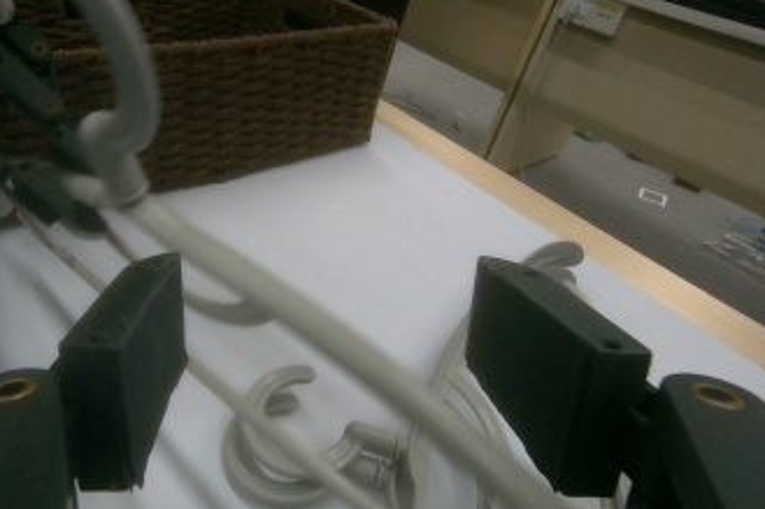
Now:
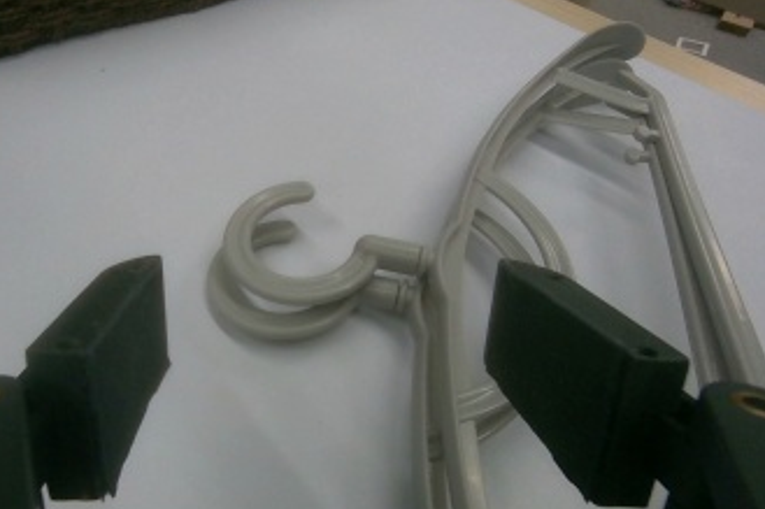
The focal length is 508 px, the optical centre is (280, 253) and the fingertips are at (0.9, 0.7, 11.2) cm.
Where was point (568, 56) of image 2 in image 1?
[529, 261]
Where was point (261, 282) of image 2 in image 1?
[270, 455]
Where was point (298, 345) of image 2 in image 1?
out of view
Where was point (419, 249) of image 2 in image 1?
[395, 438]
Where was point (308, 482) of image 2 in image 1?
out of view
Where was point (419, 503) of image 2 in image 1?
out of view
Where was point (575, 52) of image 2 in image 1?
[534, 257]
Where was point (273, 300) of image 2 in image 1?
[278, 473]
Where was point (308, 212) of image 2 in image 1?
[310, 391]
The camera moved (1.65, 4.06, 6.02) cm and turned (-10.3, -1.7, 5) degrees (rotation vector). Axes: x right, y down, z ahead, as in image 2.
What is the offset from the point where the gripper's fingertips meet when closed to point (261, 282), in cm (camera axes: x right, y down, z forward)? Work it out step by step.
In image 1: (270, 455)
Lens distortion: small
Corrected for the turn = (270, 455) rotated by (10.3, 1.7, -5) degrees = (298, 355)
Parallax in y = 355 - 282 = 73 px
Pixels from centre = 355 - 253 = 102 px
Depth = (focal length * move down - pixels from centre * move ahead) / parallax = (508 * 4.06 - 102 * 6.02) / 73 = (2062.48 - 614.04) / 73 = 1448.44 / 73 = 19.8 cm
Right of the camera = (x - centre x) * depth / focal length = (261 - 280) * 19.8 / 508 = -0.7 cm
Down from the camera = (y - centre y) * depth / focal length = (282 - 253) * 19.8 / 508 = 1.1 cm
From the fingertips = (right, down, depth) - fingertips = (-0.7, 1.1, 19.8) - (0.9, 0.7, 11.2) = (-1.6, 0.4, 8.6) cm
If I closed now, would that point be between the fingertips? no
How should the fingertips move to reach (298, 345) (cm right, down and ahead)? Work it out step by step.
In image 1: out of view, so can't triangulate
Estimated depth ≈ 19.9 cm
Right of the camera = (x - centre x) * depth / focal length = (298 - 280) * 19.9 / 508 = 0.7 cm
Down from the camera = (y - centre y) * depth / focal length = (345 - 253) * 19.9 / 508 = 3.6 cm
From the fingertips = (right, down, depth) - fingertips = (0.7, 3.6, 19.9) - (0.9, 0.7, 11.2) = (-0.2, 2.9, 8.7) cm
If I closed now, would that point be between the fingertips? no
